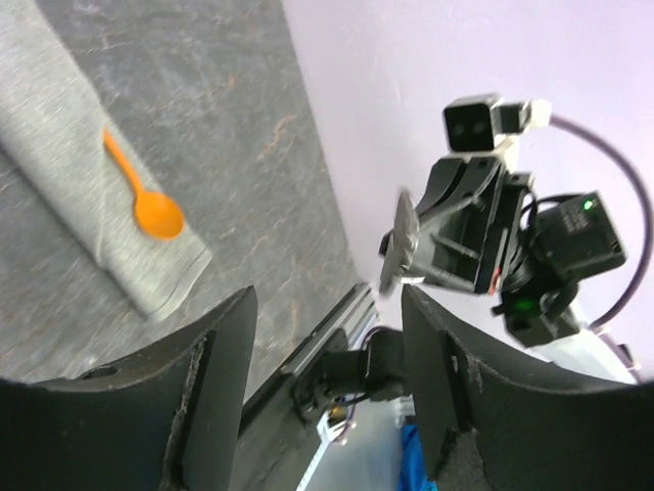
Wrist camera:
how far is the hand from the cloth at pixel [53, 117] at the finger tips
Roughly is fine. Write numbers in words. twenty-five centimetres
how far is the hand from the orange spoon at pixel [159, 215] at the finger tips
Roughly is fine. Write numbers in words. twenty-five centimetres
